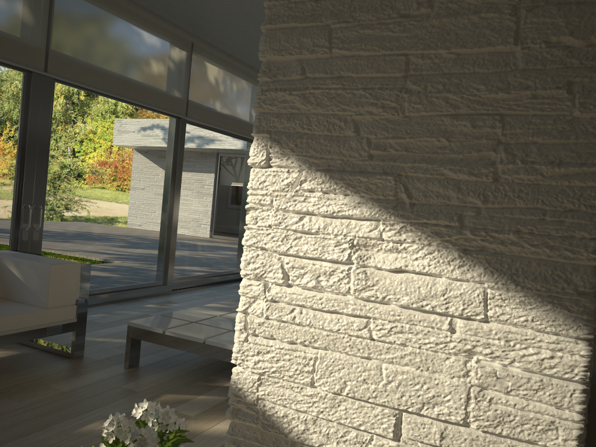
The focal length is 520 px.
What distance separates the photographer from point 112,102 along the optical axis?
5134 mm

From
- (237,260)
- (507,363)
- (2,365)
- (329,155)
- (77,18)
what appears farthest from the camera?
(237,260)

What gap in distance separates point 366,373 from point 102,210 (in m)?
4.63

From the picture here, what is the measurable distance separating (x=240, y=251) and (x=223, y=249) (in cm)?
46

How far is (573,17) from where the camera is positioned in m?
0.87

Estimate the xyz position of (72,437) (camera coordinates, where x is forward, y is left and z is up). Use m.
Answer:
(2.35, 1.03, -1.01)

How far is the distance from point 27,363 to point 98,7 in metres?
3.27

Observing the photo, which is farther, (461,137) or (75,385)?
(75,385)

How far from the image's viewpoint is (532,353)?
89 centimetres

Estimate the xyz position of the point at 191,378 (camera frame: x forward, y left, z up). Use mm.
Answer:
(3271, 677, -1025)

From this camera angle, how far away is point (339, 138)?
106 cm

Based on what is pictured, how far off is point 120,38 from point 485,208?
4945 mm

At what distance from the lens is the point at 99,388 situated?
2.97m

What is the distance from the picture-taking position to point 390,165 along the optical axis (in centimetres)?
101

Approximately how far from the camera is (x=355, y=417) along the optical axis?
1.03 metres

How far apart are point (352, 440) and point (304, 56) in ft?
2.60

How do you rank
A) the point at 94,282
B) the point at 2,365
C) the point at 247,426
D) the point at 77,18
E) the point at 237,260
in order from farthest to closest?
the point at 237,260
the point at 94,282
the point at 77,18
the point at 2,365
the point at 247,426

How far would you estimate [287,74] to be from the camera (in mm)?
1118

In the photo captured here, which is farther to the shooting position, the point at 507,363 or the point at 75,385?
the point at 75,385

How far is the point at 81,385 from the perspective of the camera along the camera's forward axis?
299 centimetres

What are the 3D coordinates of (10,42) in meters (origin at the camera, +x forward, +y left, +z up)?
(4.07, 2.27, 1.38)

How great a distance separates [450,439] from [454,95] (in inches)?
24.9
